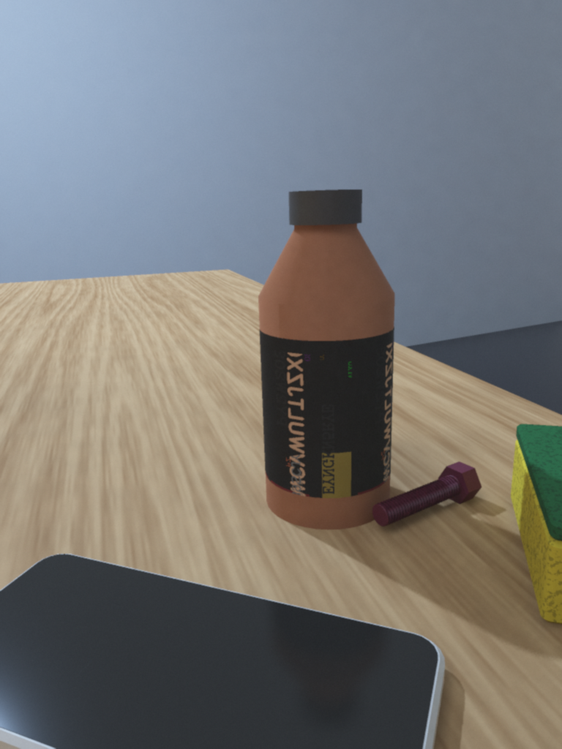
**Question:** depth from camera for the bolt located at (x=446, y=488)
a) 26.1 cm
b) 14.9 cm
c) 45.6 cm
d) 79.8 cm
**Answer:** a

**Question:** Is the distance from the camera to the spot at (x=124, y=116) smaller than the distance from the camera to the bottle located at (x=326, y=368)?
a) Yes
b) No
**Answer:** b

**Question:** Is it the case that the spot at (x=111, y=74) is closer to the camera than the spot at (x=320, y=422)?
a) Yes
b) No
**Answer:** b

**Question:** The spot at (x=541, y=69) and the spot at (x=6, y=634): which is further from the camera?
a) the spot at (x=541, y=69)
b) the spot at (x=6, y=634)
**Answer:** a

**Question:** quick check: the spot at (x=173, y=373) or the spot at (x=485, y=28) closer to cam?
a) the spot at (x=485, y=28)
b) the spot at (x=173, y=373)
**Answer:** b

**Question:** I'd like to know the distance between the bottle located at (x=326, y=368) and the spot at (x=124, y=116).
a) 335.1 cm
b) 601.6 cm
**Answer:** a

**Question:** From the spot at (x=485, y=28), how far is the bolt located at (x=446, y=488)?
a) 475.8 cm
b) 232.6 cm
c) 113.7 cm
d) 973.2 cm
**Answer:** a

